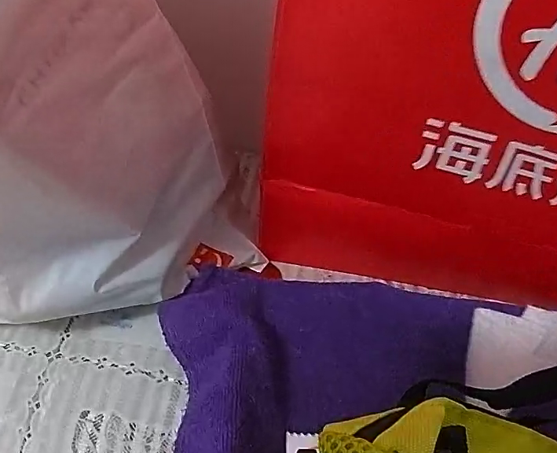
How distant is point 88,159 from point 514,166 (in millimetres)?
169

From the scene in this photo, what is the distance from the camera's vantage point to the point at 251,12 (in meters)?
0.260

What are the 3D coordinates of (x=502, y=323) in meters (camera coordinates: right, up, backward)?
(0.097, -0.040, -0.191)

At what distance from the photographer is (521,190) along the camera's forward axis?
0.197 metres

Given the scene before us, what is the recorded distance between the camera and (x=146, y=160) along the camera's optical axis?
0.188 metres

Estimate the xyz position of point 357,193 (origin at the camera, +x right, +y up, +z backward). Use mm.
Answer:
(36, 16, -220)

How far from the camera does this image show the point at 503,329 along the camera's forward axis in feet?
0.626

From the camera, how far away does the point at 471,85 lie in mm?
172

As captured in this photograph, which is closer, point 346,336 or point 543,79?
point 543,79

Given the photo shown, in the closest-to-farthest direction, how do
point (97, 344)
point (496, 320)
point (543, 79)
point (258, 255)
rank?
point (543, 79), point (496, 320), point (97, 344), point (258, 255)

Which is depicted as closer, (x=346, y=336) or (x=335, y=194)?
(x=346, y=336)

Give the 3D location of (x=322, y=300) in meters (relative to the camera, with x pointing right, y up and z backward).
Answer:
(0.018, -0.030, -0.195)

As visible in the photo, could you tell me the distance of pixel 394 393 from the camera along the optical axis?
0.193m

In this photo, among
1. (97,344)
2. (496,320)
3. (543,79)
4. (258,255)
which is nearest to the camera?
(543,79)

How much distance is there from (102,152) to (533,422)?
218mm

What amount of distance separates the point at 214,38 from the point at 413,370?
0.216 m

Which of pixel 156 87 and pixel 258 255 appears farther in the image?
pixel 258 255

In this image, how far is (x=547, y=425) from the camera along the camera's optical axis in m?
0.189

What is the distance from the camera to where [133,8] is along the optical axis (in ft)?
0.524

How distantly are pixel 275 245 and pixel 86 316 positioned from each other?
104 mm

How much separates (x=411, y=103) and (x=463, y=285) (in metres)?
0.107

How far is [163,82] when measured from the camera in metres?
0.183

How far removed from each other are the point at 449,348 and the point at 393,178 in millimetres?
79
